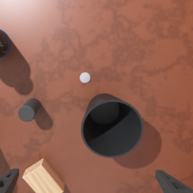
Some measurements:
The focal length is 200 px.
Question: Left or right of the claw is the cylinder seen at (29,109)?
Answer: For the cylinder seen at (29,109), it's left.

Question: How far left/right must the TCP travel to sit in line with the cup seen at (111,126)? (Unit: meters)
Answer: Close to 0.055 meters right.

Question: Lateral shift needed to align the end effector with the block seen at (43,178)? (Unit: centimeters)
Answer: Roughly 7.0 centimeters left for the block seen at (43,178).

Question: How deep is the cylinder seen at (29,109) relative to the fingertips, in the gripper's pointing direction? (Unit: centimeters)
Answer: 17.2 centimeters or so.

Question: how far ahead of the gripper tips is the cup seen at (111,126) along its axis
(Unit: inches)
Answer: Roughly 8.0 inches ahead of the tips.

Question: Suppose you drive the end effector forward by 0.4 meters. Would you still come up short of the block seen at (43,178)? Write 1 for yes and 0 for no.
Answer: 0

